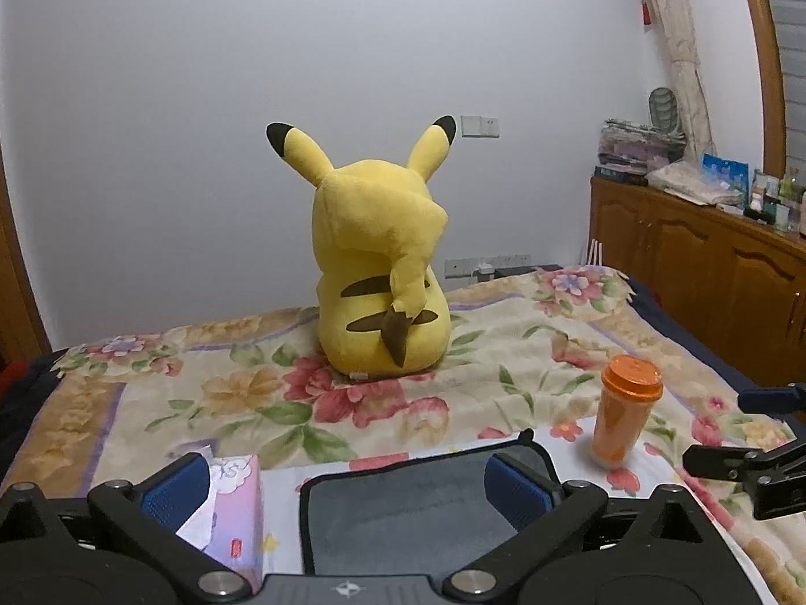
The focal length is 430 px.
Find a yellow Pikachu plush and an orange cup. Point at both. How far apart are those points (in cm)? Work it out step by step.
Yellow Pikachu plush: pixel (376, 225), depth: about 61.2 cm
Orange cup: pixel (632, 384), depth: about 40.8 cm
Gap in the image plane: about 35.9 cm
Depth gap = 61.2 - 40.8 = 20.4 cm
Distance = sqrt(gap in the image plane^2 + depth gap^2) = sqrt(35.9^2 + 20.4^2) = 41.3 cm
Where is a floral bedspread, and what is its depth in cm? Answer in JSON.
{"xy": [252, 384], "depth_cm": 75.7}
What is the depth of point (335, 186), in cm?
60.8
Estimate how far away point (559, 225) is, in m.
1.756
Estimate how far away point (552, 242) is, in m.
1.795
